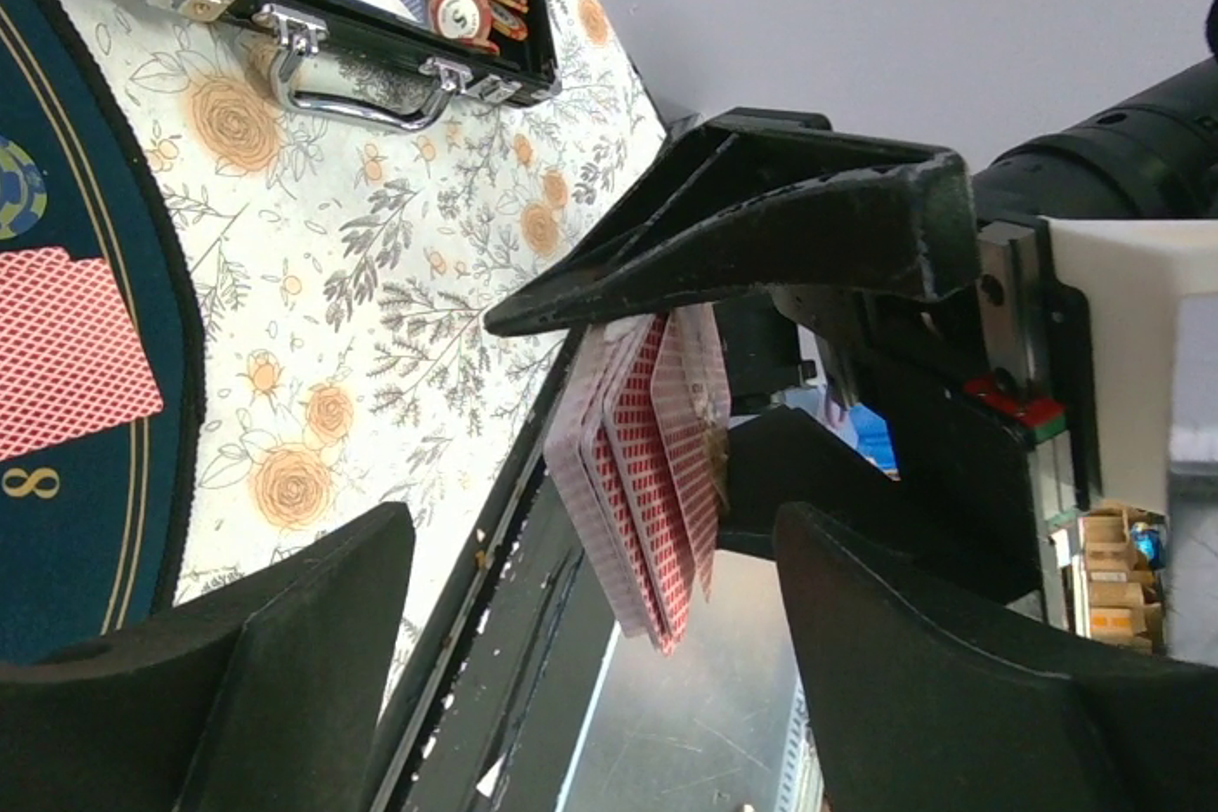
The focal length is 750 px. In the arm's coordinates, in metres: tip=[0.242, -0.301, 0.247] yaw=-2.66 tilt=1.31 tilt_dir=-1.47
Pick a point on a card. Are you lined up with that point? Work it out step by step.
Card: at (7, 363)
Where the gripper would land if it went straight down: (596, 507)
Offset right in the picture ≈ -0.041 m
Offset up in the picture ≈ 0.062 m
Picture right, in the arm's axes = (cos(yaw), sin(yaw)) = (cos(-2.66), sin(-2.66)) = (-0.886, -0.463)
Picture up, in the arm's axes = (-sin(yaw), cos(yaw)) = (0.463, -0.886)
Move = offset right × picture right + offset up × picture up = -0.041 × (-0.886, -0.463) + 0.062 × (0.463, -0.886) = (0.065, -0.036) m
New position = tip + move = (0.242, -0.301) + (0.065, -0.036) = (0.307, -0.337) m
Length of the move = √(0.065² + (-0.036)²) = 0.074 m
Lined up (within 0.02 m)? 0.074 ≥ 0.02, so no
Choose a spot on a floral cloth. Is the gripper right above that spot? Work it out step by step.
Floral cloth: at (361, 233)
Where the gripper would land if it went straight down: (596, 507)
Offset right in the picture ≈ 0.099 m (measured parallel to the ground, though from here the point appears left of the landing spot)
Offset up in the picture ≈ 0.173 m
Picture right, in the arm's axes = (cos(yaw), sin(yaw)) = (cos(-2.66), sin(-2.66)) = (-0.886, -0.463)
Picture up, in the arm's axes = (-sin(yaw), cos(yaw)) = (0.463, -0.886)
Move = offset right × picture right + offset up × picture up = 0.099 × (-0.886, -0.463) + 0.173 × (0.463, -0.886) = (-0.008, -0.199) m
New position = tip + move = (0.242, -0.301) + (-0.008, -0.199) = (0.234, -0.500) m
Length of the move = √((-0.008)² + (-0.199)²) = 0.199 m
Lined up (within 0.02 m)? 0.199 ≥ 0.02, so no
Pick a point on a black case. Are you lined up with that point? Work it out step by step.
Black case: at (514, 77)
Where the gripper would land if it went straight down: (596, 507)
Offset right in the picture ≈ 0.164 m (measured parallel to the ground, though from here the point appears left of the landing spot)
Offset up in the picture ≈ 0.291 m
Picture right, in the arm's axes = (cos(yaw), sin(yaw)) = (cos(-2.66), sin(-2.66)) = (-0.886, -0.463)
Picture up, in the arm's axes = (-sin(yaw), cos(yaw)) = (0.463, -0.886)
Move = offset right × picture right + offset up × picture up = 0.164 × (-0.886, -0.463) + 0.291 × (0.463, -0.886) = (-0.011, -0.334) m
New position = tip + move = (0.242, -0.301) + (-0.011, -0.334) = (0.231, -0.635) m
Length of the move = √((-0.011)² + (-0.334)²) = 0.334 m
Lined up (within 0.02 m)? 0.334 ≥ 0.02, so no
